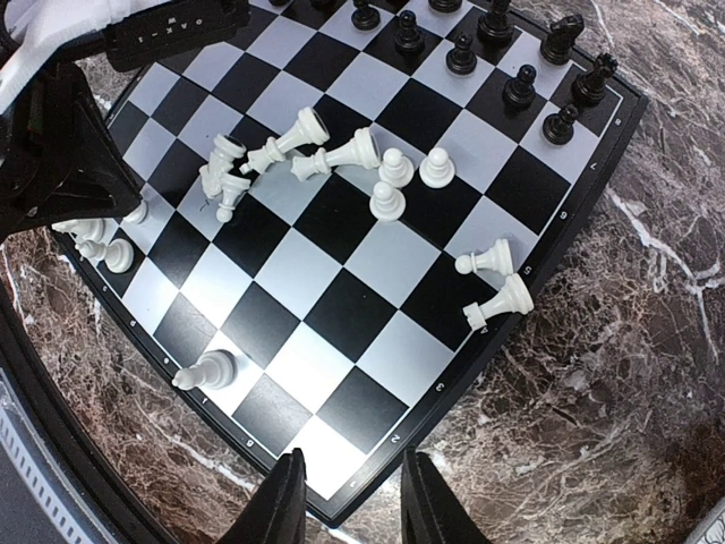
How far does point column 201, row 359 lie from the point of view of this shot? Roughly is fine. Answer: 18 cm
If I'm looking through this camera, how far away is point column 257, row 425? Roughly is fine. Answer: 18 cm
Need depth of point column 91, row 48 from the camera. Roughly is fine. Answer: 10 cm
